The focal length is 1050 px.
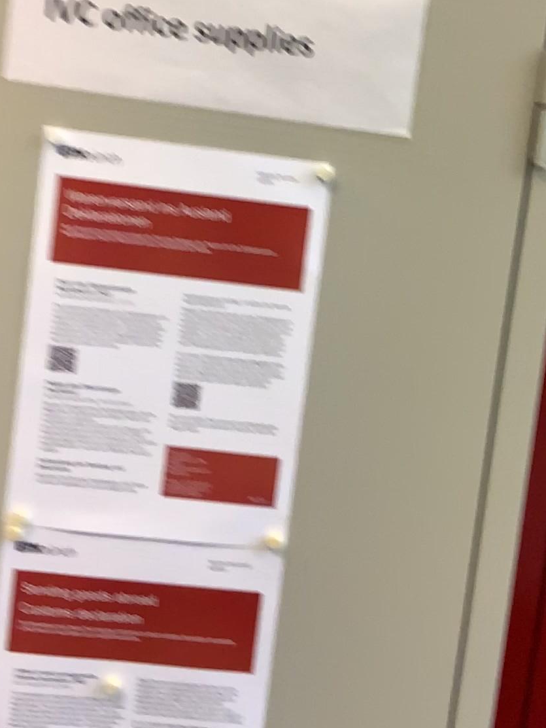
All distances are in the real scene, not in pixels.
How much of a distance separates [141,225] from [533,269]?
30 cm

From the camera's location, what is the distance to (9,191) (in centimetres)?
77

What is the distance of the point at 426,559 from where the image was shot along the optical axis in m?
0.82

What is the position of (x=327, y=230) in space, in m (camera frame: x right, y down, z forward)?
(0.04, -0.10, 0.77)

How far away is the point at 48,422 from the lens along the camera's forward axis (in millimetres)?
800

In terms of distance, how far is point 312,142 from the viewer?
2.50ft

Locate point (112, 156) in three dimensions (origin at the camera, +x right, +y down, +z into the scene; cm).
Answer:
(-12, -15, 76)

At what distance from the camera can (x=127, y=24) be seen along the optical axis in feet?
2.44

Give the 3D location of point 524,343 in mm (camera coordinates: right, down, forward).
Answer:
(191, -15, 790)

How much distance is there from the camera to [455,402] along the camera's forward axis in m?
0.80

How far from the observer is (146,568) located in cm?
82

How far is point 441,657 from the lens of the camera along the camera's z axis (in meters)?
0.84

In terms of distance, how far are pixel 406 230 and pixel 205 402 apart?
0.65 ft

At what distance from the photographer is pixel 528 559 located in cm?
144

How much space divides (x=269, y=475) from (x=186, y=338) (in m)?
0.12
